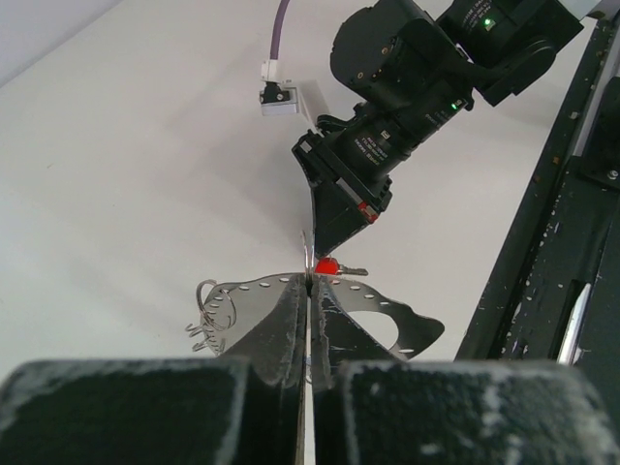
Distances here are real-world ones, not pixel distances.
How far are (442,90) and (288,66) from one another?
0.352 meters

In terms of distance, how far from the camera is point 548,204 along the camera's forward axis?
0.484m

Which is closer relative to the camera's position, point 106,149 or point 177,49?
point 106,149

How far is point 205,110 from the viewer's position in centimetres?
56.7

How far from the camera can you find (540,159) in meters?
0.522

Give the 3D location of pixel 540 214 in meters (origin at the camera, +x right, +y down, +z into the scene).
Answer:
(0.268, -0.021, 0.480)

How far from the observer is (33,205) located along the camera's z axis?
49.4cm

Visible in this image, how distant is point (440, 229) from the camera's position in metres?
0.468

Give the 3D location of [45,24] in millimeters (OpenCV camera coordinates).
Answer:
(-397, -311, 622)

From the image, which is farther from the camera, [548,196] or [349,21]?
[548,196]

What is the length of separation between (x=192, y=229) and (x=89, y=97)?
281mm

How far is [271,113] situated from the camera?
1.258ft

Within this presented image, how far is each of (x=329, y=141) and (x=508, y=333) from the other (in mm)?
253

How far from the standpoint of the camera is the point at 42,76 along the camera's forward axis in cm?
60.9

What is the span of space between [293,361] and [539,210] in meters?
0.490

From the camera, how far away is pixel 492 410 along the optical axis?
32 millimetres

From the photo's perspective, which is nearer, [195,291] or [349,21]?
[349,21]
